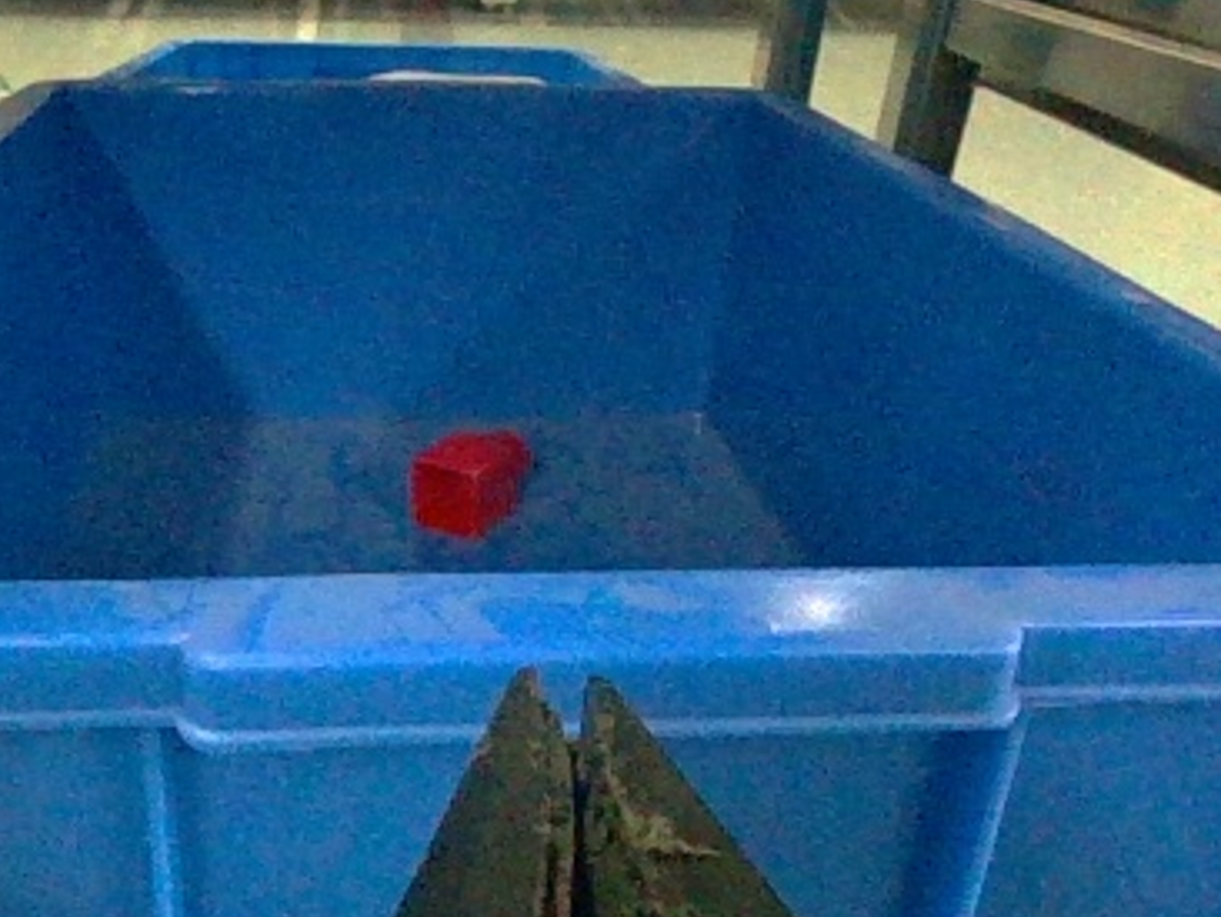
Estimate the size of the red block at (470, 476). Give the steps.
Actual size ≈ 4.9 cm
Edge pixels: (470, 431), (470, 538)
Apparent size = 538 − 431 = 107 px
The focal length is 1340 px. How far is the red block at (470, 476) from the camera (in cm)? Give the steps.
Depth = focal length × actual size ÷ apparent size = 1340 × 4.9 ÷ 107 = 61.4 cm
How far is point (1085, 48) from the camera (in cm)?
80.9
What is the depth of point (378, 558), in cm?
56.0
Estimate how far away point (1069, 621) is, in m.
0.195
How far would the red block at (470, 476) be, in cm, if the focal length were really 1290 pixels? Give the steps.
Depth = focal length × actual size ÷ apparent size = 1290 × 4.9 ÷ 107 = 59.1 cm
